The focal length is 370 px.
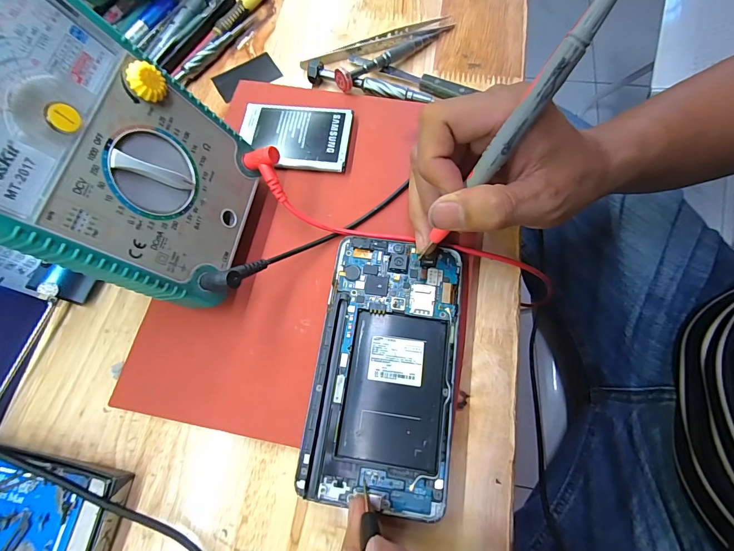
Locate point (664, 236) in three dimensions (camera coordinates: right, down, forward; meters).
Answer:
(0.322, -0.042, 0.398)

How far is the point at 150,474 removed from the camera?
0.205 metres

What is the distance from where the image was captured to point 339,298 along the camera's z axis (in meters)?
0.221

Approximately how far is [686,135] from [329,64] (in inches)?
10.18

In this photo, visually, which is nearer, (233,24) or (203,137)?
(203,137)

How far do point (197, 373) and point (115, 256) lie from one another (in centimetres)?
8.4

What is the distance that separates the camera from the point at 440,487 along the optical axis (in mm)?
187

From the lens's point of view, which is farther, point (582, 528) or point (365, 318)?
point (582, 528)

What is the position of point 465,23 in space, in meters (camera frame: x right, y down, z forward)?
(0.084, -0.215, 0.314)

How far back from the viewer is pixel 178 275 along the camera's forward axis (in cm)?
18.9

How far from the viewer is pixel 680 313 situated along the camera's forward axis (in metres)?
0.370

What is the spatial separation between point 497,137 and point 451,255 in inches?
3.08

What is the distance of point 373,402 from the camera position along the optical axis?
0.672 ft

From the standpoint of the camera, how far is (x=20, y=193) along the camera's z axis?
0.469ft

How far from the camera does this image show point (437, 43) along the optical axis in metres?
0.306

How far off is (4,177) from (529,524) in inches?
18.04

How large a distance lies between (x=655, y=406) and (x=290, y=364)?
0.345 m

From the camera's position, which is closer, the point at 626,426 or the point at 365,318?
the point at 365,318

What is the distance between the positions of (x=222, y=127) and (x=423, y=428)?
0.204m

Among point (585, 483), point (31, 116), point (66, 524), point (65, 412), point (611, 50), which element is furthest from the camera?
point (611, 50)

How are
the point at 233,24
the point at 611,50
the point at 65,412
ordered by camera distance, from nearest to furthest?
the point at 65,412 < the point at 233,24 < the point at 611,50

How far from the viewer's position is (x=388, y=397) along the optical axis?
20.5 cm

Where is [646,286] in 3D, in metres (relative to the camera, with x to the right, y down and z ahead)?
(0.295, 0.011, 0.388)
